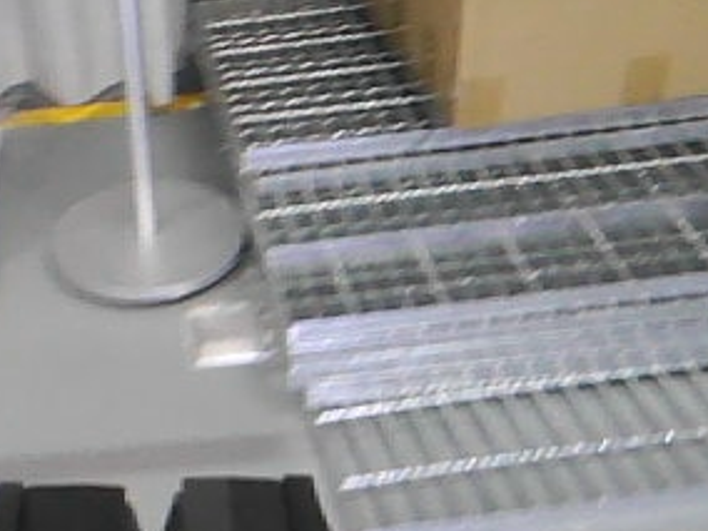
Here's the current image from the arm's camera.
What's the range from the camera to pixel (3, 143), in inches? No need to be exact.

74

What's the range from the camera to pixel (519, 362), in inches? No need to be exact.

54

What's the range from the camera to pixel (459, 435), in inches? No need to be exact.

53

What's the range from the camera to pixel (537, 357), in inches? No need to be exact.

54

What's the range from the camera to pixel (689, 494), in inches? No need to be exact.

52

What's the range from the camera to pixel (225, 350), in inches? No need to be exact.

58

